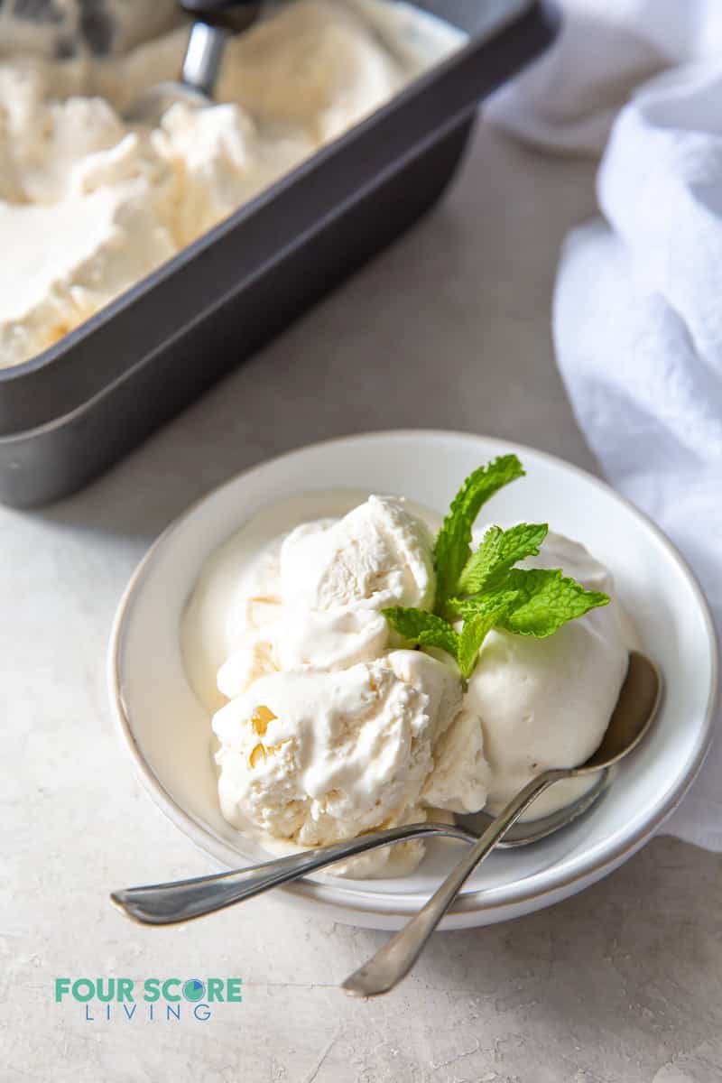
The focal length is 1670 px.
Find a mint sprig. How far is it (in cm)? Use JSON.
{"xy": [490, 578], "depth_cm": 44.7}
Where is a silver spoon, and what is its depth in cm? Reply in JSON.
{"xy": [314, 860], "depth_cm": 40.9}
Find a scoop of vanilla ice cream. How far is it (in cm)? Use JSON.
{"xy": [549, 689], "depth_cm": 43.7}
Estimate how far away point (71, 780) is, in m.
0.479
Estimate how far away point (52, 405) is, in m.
0.477
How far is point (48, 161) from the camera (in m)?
0.586
